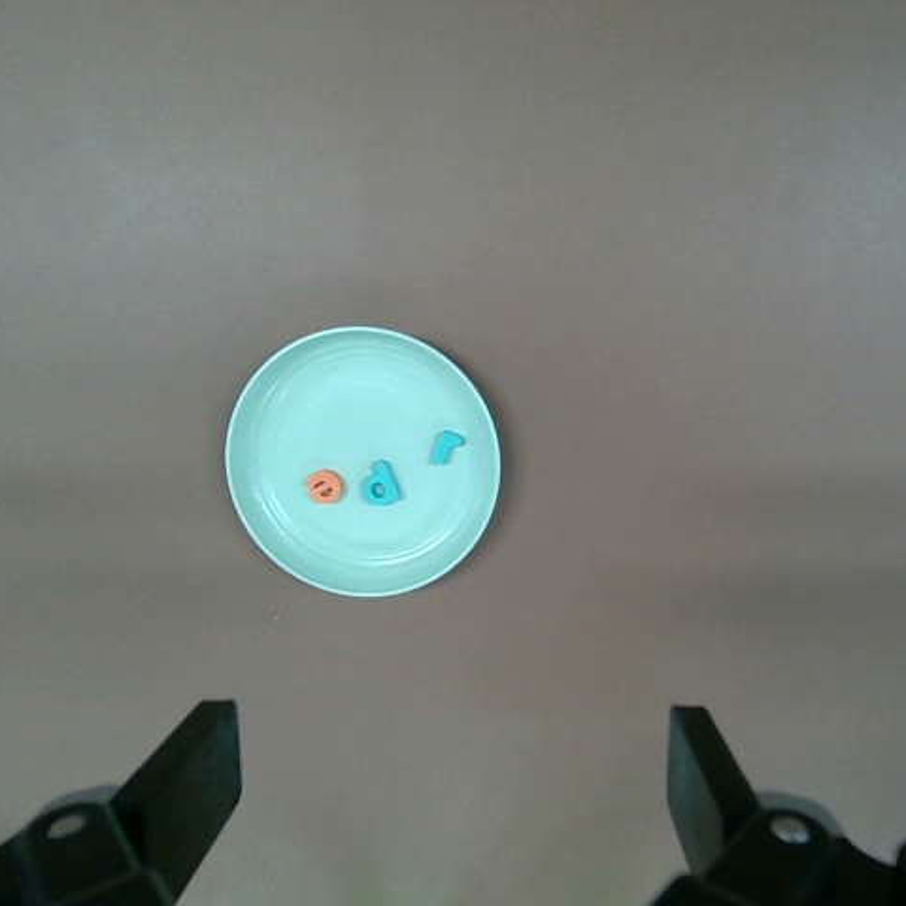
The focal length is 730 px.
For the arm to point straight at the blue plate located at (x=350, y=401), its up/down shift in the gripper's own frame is 5.6 cm up.
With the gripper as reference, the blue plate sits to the left.
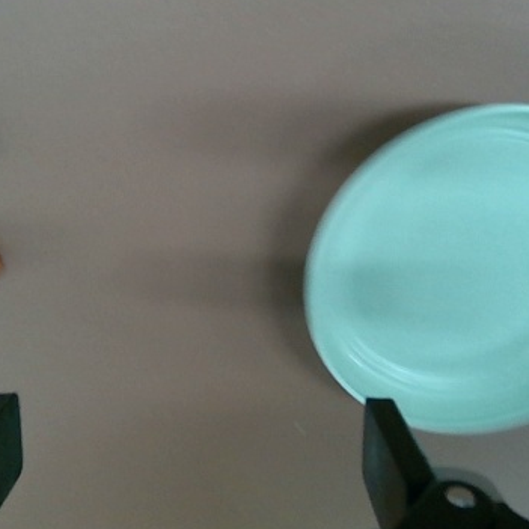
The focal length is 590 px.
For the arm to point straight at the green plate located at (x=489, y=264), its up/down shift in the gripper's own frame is 0.1 cm up.
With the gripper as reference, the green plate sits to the right.
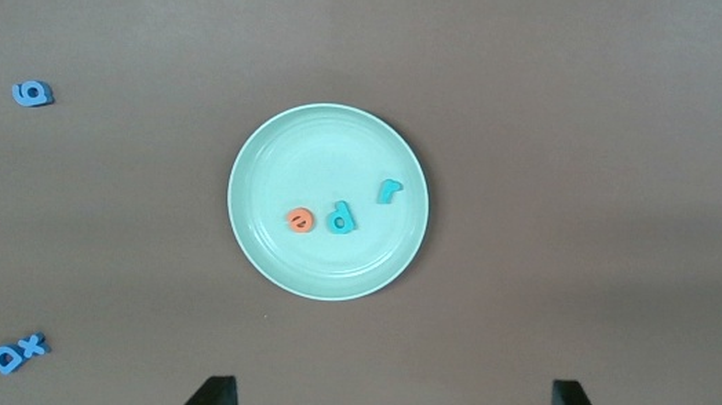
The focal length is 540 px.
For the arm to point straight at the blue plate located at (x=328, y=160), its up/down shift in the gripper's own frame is 5.3 cm up.
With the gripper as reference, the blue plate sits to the left.
